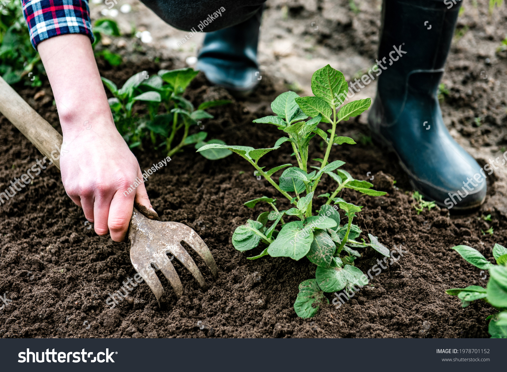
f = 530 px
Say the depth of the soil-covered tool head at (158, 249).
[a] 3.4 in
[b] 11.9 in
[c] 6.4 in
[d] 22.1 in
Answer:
d
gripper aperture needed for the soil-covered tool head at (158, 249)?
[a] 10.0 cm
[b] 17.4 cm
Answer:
a
